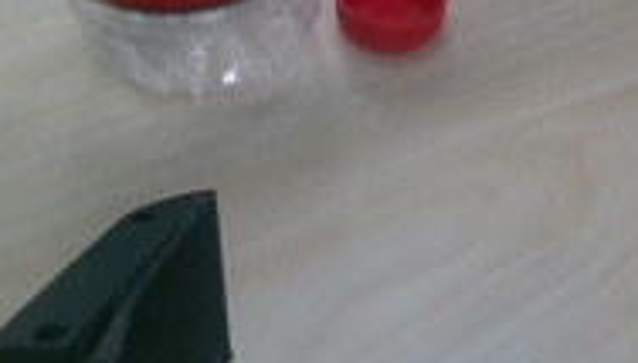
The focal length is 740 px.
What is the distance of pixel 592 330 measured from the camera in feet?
0.522

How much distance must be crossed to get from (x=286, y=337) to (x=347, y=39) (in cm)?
9.4

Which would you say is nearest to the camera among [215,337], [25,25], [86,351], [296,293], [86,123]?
[86,351]

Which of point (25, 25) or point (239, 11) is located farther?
point (25, 25)

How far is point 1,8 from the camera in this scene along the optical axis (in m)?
0.225

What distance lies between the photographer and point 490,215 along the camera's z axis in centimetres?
17.8

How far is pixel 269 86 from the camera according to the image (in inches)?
8.06

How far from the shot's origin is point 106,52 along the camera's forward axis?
195 millimetres

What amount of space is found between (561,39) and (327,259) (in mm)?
103

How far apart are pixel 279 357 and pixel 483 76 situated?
9.9 centimetres

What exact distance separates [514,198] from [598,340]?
41mm

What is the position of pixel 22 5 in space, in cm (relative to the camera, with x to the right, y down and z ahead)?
(-8.5, -5.1, 22.6)

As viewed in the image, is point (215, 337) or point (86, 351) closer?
point (86, 351)

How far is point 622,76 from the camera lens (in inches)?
8.08

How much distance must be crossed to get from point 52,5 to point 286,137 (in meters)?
0.085

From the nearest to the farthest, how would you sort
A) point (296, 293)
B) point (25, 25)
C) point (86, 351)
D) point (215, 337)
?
point (86, 351) → point (215, 337) → point (296, 293) → point (25, 25)

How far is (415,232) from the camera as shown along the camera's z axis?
0.176 meters

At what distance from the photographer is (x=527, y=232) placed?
0.175 meters

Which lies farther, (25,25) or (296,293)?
(25,25)

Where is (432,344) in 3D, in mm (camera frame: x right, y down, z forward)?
(25, 36, 159)

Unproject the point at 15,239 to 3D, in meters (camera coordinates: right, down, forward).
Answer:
(-0.068, 0.013, 0.178)

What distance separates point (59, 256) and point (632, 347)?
0.131 meters

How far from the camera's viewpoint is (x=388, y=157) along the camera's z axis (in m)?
0.190
